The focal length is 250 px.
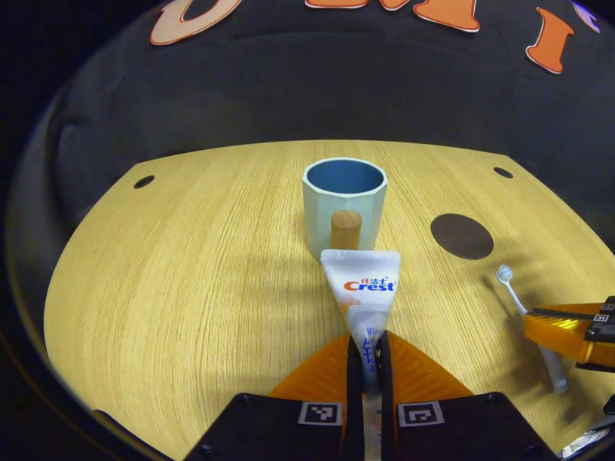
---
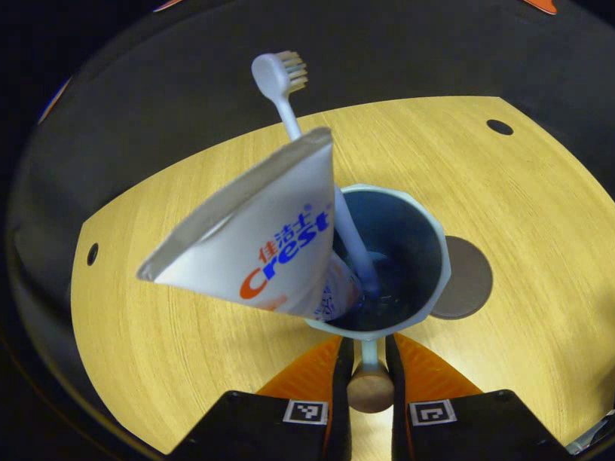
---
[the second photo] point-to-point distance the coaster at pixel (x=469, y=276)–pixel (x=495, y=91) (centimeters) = 53.2
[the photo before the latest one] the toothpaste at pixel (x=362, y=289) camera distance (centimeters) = 14.4
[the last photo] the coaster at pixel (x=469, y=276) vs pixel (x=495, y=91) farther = pixel (x=495, y=91)
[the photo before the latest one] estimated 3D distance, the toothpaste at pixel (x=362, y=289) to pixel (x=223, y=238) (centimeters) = 25.2
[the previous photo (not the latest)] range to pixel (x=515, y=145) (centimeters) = 48.1
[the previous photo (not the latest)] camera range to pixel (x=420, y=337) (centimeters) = 20.5
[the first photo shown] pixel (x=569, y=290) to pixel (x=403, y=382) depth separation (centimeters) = 11.3
